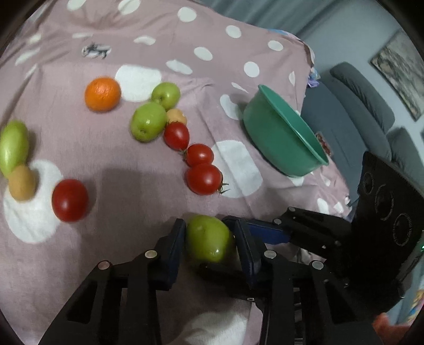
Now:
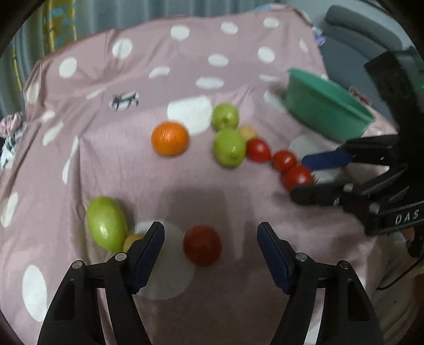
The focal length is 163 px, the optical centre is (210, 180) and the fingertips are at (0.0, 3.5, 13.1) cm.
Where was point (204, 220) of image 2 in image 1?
[87, 179]
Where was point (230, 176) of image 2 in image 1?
[135, 148]
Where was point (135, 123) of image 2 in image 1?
[86, 70]
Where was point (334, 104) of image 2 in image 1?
[287, 131]
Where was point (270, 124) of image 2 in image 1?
[206, 118]
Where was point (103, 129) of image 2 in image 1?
[58, 66]
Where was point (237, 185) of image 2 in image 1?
[135, 160]
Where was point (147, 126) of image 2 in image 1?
[93, 77]
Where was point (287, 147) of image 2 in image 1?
[211, 145]
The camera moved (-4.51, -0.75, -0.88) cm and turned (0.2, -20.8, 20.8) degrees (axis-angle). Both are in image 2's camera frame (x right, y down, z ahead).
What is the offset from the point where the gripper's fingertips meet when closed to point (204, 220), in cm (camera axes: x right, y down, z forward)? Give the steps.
Same point in image 1: (87, 179)
Lens distortion: too large to triangulate
Estimated depth: about 14.1 cm
Right of the camera = (x - centre x) * depth / focal length = (204 - 210) * 14.1 / 163 = -0.5 cm
Down from the camera = (y - centre y) * depth / focal length = (220 - 180) * 14.1 / 163 = 3.5 cm
From the fingertips = (right, down, depth) - fingertips = (-0.5, 3.5, 14.1) - (0.0, 3.5, 13.1) = (-0.5, 0.0, 1.0) cm
Between the fingers? maybe
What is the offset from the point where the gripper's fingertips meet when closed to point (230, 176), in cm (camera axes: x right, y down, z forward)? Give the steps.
Same point in image 1: (135, 148)
Lens distortion: too large to triangulate
Estimated depth: about 17.2 cm
Right of the camera = (x - centre x) * depth / focal length = (230 - 210) * 17.2 / 163 = 2.1 cm
Down from the camera = (y - centre y) * depth / focal length = (176 - 180) * 17.2 / 163 = -0.4 cm
From the fingertips = (right, down, depth) - fingertips = (2.1, -0.4, 17.2) - (0.0, 3.5, 13.1) = (2.1, -3.9, 4.1) cm
Between the fingers? no
